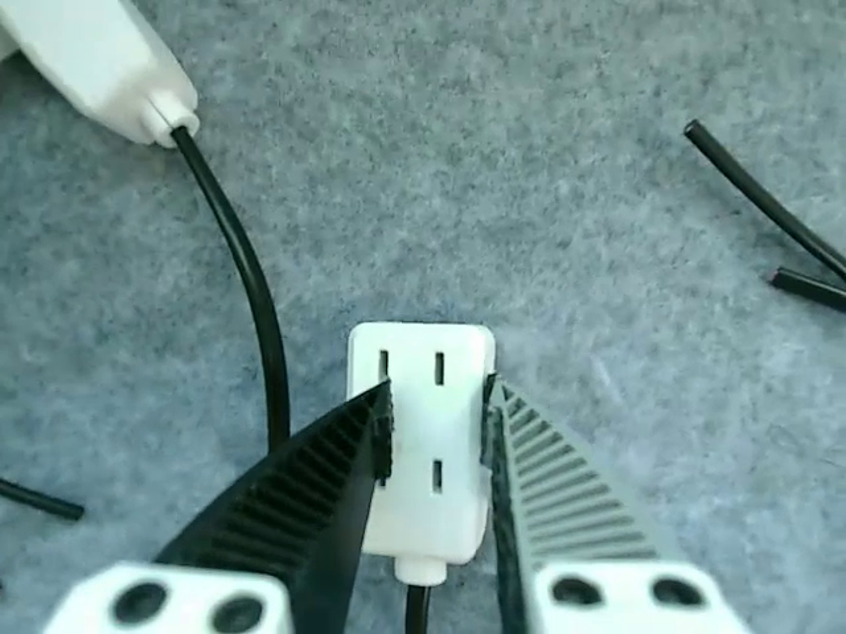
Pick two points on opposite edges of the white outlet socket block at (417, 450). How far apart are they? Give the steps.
Real size ≈ 5.3 cm
Endpoints: (413, 584), (422, 324)
Apparent size = √((422 − 413)² + (584 − 324)²) = 260 px
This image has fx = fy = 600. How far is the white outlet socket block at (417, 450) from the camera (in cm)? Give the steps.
Distance = focal length × real size / apparent size = 600 × 5.3 / 260 = 12.2 cm
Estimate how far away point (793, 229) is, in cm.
12.9
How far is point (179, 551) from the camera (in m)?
0.083
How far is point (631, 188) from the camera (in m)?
0.132
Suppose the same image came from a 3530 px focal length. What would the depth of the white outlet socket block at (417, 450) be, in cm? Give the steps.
Distance = focal length × real size / apparent size = 3530 × 5.3 / 260 = 72.0 cm
